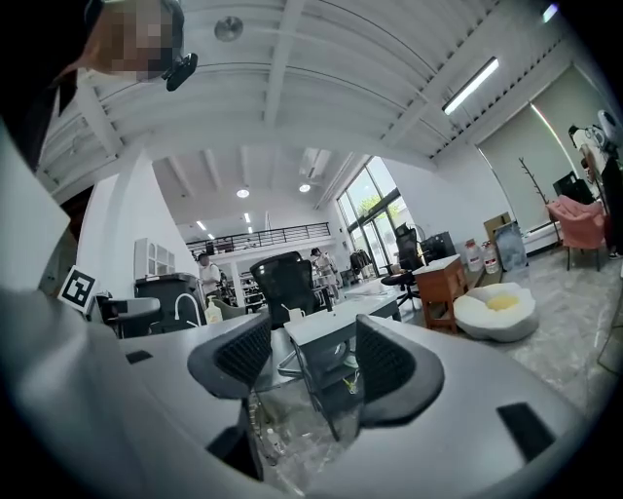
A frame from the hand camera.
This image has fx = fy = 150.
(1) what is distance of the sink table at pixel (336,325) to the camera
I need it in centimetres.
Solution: About 70.1 centimetres.
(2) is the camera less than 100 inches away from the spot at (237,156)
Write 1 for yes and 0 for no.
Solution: 0
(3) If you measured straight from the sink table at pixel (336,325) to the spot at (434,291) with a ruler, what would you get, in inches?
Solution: About 52.6 inches.
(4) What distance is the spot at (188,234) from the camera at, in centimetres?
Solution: Somewhere near 580.7 centimetres.
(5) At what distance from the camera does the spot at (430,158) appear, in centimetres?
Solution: Roughly 273.2 centimetres from the viewpoint.
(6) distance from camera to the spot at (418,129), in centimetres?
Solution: It's about 182.6 centimetres away.
